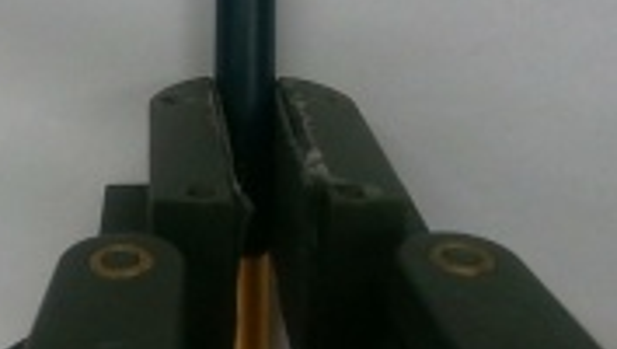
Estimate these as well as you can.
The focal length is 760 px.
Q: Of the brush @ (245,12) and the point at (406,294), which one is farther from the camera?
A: the brush @ (245,12)
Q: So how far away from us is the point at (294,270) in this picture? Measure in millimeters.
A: approx. 84 millimeters
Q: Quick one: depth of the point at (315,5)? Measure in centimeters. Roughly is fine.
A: approx. 11 centimeters
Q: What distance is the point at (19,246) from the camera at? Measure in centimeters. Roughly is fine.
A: approx. 11 centimeters
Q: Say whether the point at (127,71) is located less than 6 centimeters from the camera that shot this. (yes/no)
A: no
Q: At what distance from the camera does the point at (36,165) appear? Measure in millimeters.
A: approx. 108 millimeters
